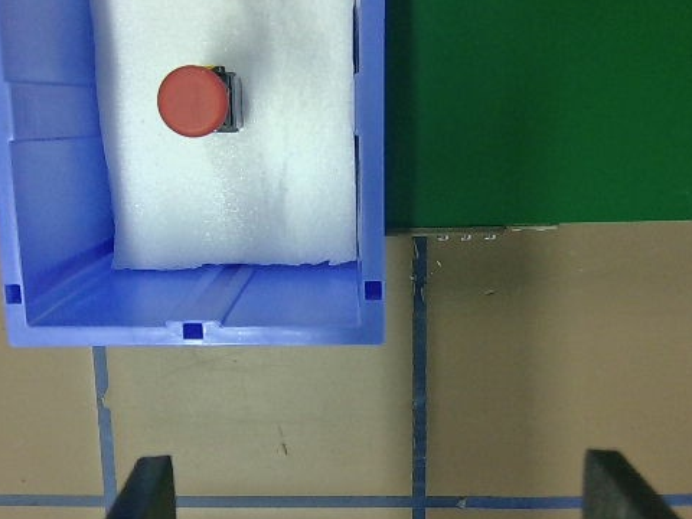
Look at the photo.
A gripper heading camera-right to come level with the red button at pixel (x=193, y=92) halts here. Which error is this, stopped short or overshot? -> overshot
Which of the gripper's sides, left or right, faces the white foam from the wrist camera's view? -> left
